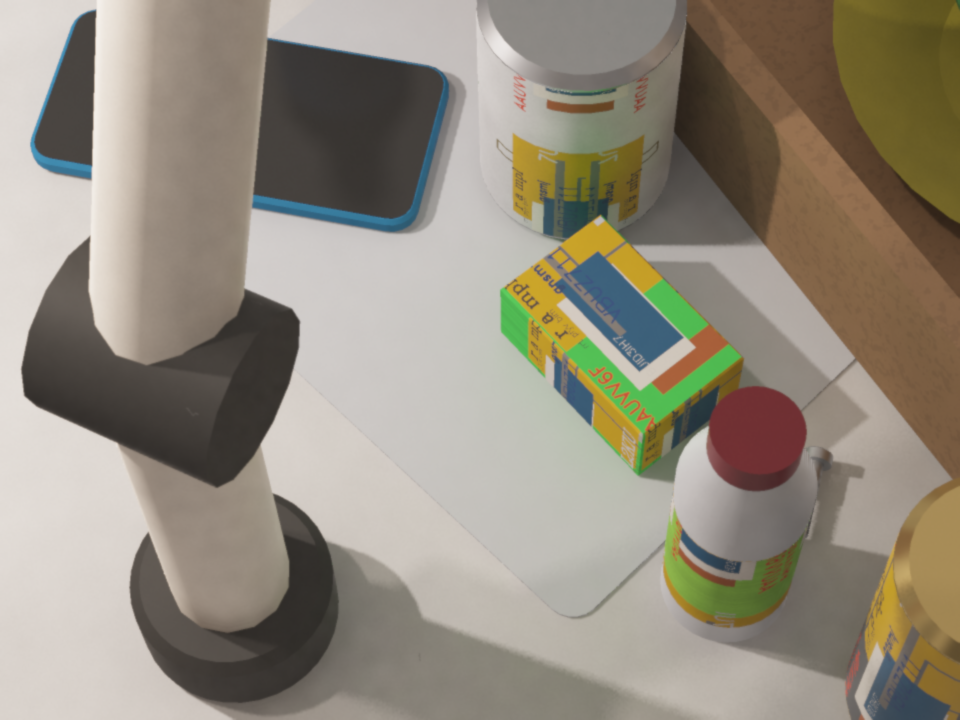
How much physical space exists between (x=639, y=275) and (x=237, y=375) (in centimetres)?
25.7

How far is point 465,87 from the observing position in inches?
35.62

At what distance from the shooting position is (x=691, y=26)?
826mm

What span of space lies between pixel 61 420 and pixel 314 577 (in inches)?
5.14

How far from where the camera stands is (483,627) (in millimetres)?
802

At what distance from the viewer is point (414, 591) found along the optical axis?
809mm

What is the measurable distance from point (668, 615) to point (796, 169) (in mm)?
165

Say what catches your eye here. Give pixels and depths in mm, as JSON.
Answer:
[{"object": "can", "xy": [577, 107], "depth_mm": 786}]

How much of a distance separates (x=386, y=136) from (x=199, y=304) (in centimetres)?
30.6

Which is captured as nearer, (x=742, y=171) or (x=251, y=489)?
(x=251, y=489)

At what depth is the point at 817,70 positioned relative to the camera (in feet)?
2.960

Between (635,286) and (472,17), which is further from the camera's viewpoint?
(472,17)

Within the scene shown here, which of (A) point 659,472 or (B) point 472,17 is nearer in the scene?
(A) point 659,472

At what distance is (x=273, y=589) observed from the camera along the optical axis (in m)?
0.755

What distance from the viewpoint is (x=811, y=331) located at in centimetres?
85.2

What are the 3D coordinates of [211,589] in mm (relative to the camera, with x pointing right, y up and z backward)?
(-87, -74, -730)

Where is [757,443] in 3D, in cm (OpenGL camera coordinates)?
(8.5, -2.6, -69.3)

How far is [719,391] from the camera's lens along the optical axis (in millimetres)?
818
